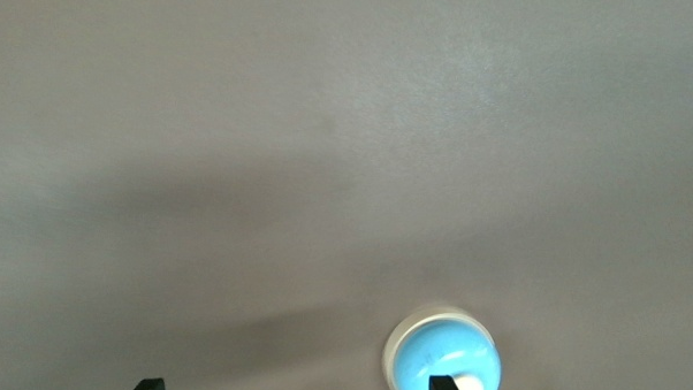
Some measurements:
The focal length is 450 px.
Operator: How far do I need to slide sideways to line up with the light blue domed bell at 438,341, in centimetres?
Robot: Around 7.1 cm right.
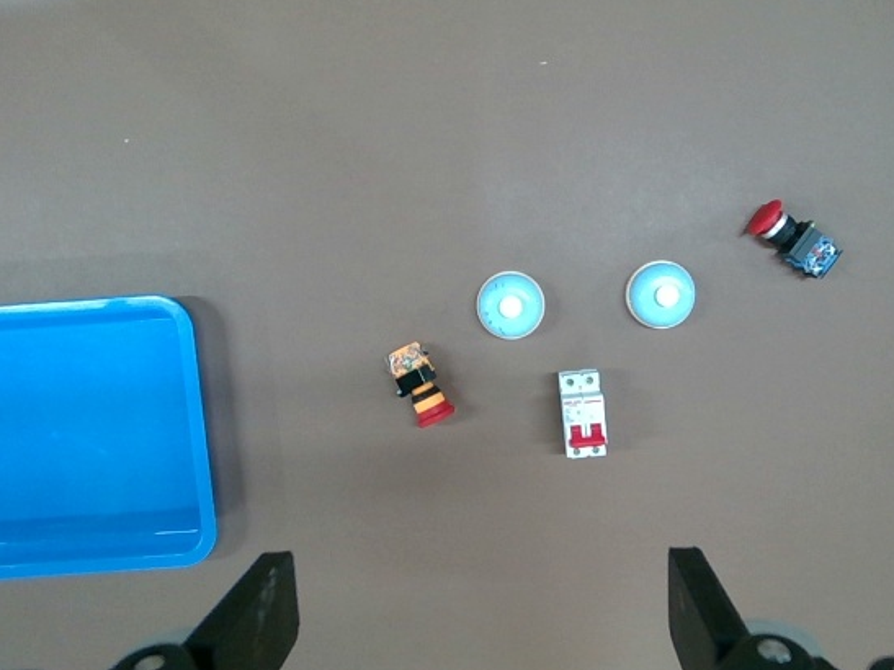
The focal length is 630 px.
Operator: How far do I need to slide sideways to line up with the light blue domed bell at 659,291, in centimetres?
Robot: Around 13.7 cm right.
